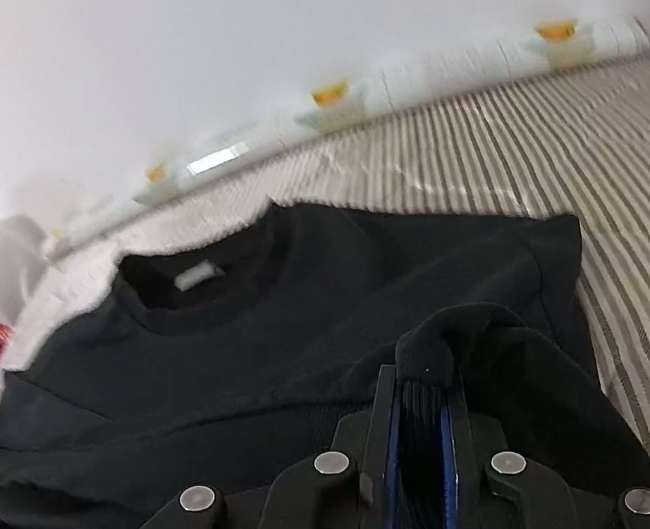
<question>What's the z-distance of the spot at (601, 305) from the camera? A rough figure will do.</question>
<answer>18 cm.</answer>
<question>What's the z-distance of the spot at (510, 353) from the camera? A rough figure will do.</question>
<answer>12 cm.</answer>
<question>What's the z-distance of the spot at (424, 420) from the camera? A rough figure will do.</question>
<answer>9 cm.</answer>
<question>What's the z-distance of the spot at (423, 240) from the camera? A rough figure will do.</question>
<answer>25 cm.</answer>
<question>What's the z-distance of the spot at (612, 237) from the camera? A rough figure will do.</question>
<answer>20 cm.</answer>
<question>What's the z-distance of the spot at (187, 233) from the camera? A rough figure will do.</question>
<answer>44 cm.</answer>
